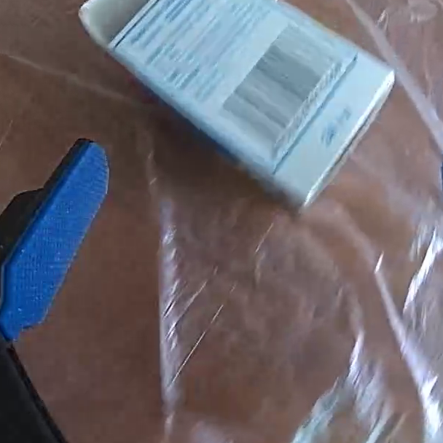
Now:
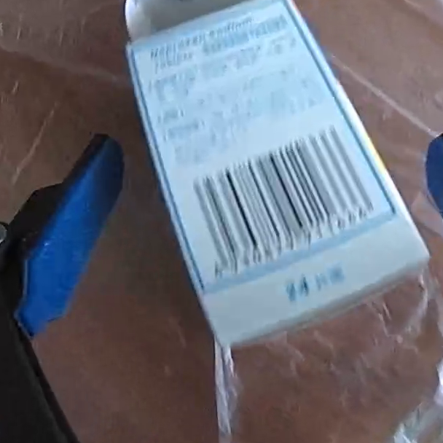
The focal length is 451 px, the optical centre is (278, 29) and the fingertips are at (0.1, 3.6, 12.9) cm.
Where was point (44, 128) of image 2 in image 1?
[14, 122]
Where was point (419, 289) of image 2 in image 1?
[335, 284]
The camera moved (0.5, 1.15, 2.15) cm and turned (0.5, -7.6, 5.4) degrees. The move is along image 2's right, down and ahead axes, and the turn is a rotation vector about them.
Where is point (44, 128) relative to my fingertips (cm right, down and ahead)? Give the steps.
Same point in image 1: (14, 122)
Lens distortion: too large to triangulate
Depth by eye ≈ 14.6 cm
Right of the camera ≈ -8.6 cm
Down from the camera ≈ 3.6 cm
From the fingertips = (right, down, depth) − fingertips = (-8.6, 3.6, 14.6) − (0.1, 3.6, 12.9) = (-8.7, 0.0, 1.7) cm
Between the fingers? no
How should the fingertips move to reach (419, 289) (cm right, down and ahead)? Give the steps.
Same point in image 1: (335, 284)
Lens distortion: too large to triangulate
Depth by eye ≈ 11.0 cm
Right of the camera ≈ 4.1 cm
Down from the camera ≈ 7.5 cm
From the fingertips = (right, down, depth) − fingertips = (4.1, 7.5, 11.0) − (0.1, 3.6, 12.9) = (4.0, 3.9, -1.9) cm
Between the fingers? no
